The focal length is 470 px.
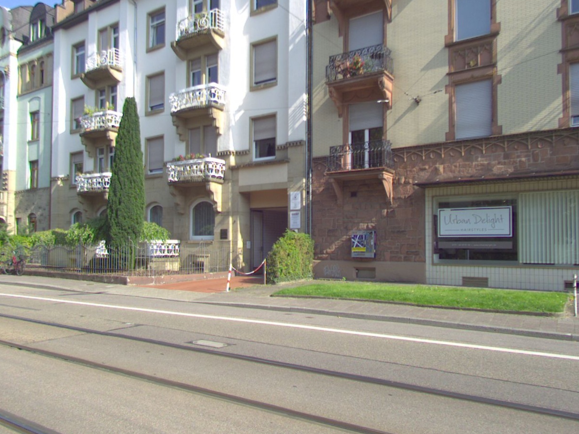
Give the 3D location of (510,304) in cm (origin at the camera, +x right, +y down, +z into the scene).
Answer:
(510, 197, 1133)

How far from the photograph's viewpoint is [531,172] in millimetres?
16039

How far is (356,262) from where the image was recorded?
19.1 meters

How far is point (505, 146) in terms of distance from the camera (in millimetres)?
16461

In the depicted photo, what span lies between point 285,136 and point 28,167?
21780 millimetres

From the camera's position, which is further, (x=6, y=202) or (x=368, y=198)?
(x=6, y=202)

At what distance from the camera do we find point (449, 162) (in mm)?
17424

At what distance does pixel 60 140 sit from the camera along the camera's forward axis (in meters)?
30.5

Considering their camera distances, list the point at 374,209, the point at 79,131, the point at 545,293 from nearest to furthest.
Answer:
the point at 545,293
the point at 374,209
the point at 79,131

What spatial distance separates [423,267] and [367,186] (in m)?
3.69

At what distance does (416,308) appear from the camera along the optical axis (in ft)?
38.9

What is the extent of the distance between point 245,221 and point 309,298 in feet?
31.9

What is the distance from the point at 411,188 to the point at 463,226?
2.32 metres

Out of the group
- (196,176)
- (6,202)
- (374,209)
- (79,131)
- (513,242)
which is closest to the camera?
(513,242)

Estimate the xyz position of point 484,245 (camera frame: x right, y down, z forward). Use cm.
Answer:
(659, 96, 1662)

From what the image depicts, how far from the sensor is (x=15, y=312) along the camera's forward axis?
10.4 metres

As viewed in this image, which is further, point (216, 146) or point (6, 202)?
point (6, 202)

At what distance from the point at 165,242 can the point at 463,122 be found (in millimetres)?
13524

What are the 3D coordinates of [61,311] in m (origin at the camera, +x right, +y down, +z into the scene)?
(-5.43, 2.18, 10.87)

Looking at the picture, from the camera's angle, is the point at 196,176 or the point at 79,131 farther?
the point at 79,131

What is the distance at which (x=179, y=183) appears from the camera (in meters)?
22.6

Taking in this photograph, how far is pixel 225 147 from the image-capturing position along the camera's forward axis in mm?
22576

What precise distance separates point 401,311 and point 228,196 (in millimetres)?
12664
